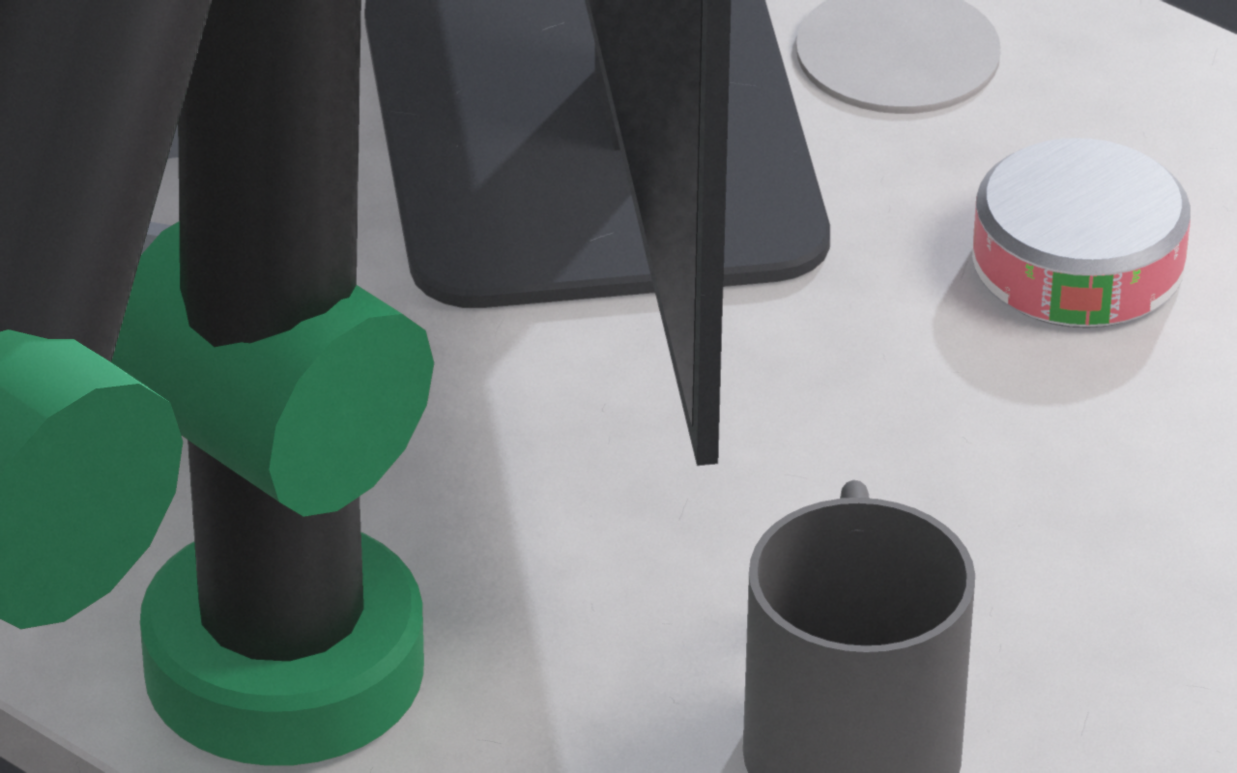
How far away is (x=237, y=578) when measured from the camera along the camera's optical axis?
1.684 m

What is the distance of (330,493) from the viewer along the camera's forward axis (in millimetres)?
1644

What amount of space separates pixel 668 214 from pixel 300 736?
230 mm

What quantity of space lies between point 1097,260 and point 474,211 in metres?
0.253

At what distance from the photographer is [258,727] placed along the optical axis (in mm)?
1699

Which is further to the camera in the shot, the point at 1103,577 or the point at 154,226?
the point at 154,226

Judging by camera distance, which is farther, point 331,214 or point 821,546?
point 821,546

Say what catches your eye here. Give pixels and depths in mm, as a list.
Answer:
- mug (865, 599): 1724 mm
- can (1080, 233): 1892 mm

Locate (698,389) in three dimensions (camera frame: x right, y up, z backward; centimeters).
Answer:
(2.8, -0.1, -170.7)

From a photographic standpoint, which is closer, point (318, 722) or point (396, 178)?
point (318, 722)

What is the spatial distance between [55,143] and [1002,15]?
2.574ft

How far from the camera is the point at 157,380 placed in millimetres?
1637

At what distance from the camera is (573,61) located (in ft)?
6.617

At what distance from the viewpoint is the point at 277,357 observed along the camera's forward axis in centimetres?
160.6

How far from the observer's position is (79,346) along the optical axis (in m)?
1.343

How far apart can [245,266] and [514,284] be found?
32.3 centimetres

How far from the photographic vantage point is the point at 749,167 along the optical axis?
1963 millimetres

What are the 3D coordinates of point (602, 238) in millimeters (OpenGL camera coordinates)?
(-6, 59, -1928)
